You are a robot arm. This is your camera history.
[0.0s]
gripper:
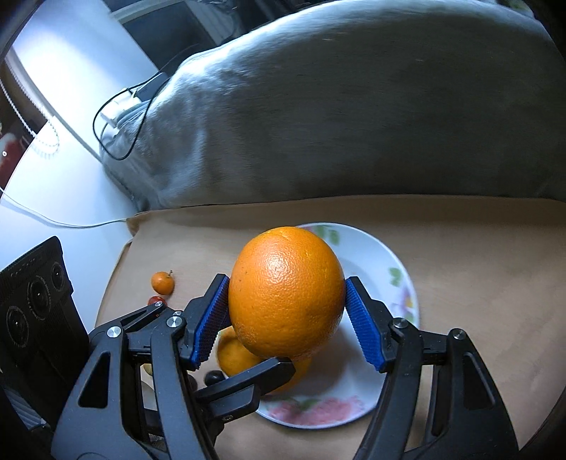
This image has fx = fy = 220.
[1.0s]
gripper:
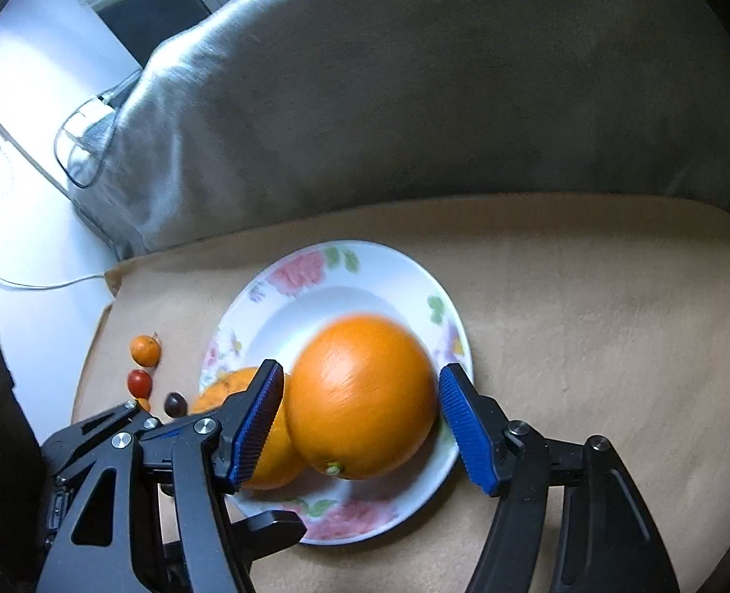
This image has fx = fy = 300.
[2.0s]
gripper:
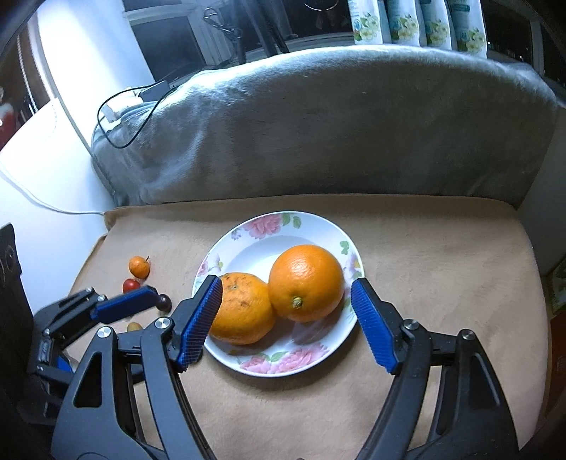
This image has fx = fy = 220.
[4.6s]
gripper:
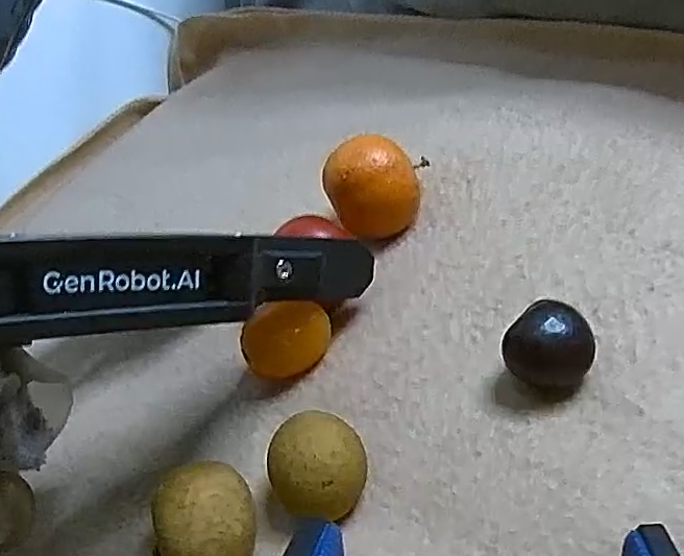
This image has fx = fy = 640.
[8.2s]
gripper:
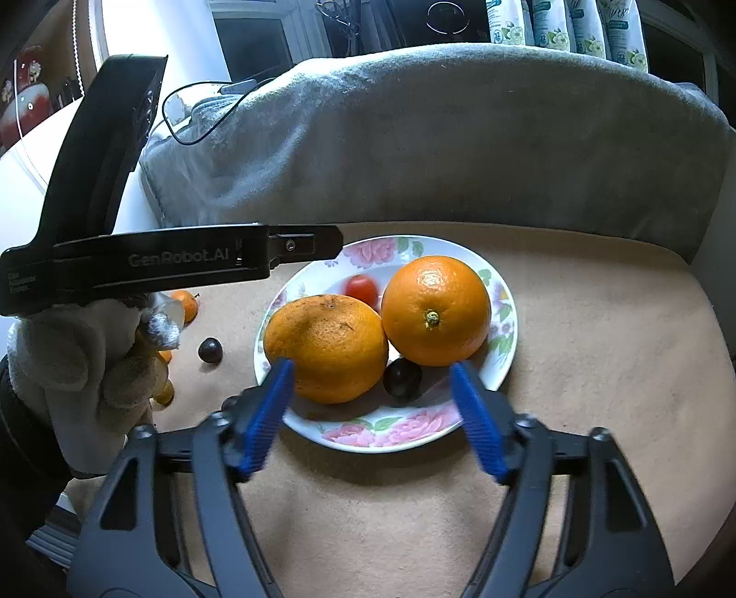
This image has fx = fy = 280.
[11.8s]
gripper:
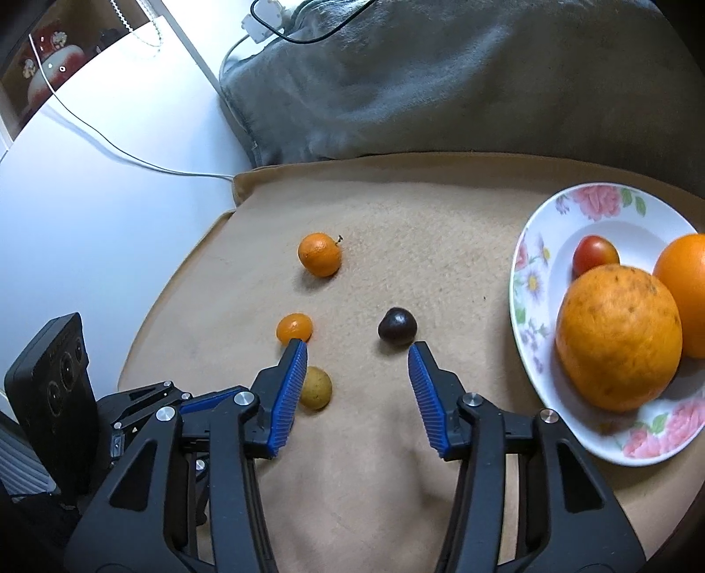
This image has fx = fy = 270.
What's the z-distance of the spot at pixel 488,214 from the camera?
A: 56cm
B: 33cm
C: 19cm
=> C
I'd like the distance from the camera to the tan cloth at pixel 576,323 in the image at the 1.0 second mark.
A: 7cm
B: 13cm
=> B
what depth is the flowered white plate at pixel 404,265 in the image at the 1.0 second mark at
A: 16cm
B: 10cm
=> A
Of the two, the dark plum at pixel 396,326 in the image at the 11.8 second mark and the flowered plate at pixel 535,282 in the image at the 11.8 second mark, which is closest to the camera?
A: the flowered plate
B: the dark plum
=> A
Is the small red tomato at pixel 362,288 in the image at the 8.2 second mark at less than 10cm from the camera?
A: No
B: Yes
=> A
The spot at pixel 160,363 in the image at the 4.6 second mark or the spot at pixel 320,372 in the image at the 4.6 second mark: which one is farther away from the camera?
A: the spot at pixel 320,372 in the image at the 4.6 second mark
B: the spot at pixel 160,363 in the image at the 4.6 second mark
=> B
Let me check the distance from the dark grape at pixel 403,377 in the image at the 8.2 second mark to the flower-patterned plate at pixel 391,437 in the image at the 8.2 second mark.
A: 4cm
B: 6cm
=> A
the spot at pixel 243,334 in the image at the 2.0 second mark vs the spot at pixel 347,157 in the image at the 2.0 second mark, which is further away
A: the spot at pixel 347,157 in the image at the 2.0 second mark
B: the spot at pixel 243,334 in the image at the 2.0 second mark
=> A
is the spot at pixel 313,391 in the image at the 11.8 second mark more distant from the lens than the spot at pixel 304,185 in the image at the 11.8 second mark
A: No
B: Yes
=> A
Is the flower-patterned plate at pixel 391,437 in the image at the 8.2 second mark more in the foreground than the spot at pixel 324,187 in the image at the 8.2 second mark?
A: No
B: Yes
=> B
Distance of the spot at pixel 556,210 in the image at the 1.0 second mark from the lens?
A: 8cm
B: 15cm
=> B
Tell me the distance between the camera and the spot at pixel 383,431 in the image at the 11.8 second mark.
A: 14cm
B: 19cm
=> A
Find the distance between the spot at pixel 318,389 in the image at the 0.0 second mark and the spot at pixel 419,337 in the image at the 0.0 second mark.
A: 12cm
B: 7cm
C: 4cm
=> A
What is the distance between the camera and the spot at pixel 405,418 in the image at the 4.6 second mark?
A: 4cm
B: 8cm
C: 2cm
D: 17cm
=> D
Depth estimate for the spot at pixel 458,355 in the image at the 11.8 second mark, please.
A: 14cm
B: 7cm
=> A
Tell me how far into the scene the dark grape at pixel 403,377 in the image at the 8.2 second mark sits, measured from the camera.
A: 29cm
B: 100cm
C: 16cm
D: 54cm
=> C
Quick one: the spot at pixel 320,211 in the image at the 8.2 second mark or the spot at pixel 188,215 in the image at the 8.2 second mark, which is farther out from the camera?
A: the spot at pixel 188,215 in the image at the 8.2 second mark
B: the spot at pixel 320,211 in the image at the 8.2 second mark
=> A
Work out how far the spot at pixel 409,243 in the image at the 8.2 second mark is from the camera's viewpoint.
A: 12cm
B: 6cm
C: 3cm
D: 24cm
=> D
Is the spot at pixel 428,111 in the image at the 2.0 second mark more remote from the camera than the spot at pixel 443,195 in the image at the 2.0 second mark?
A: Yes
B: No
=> B
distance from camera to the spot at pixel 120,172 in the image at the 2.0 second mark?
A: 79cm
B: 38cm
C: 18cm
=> B
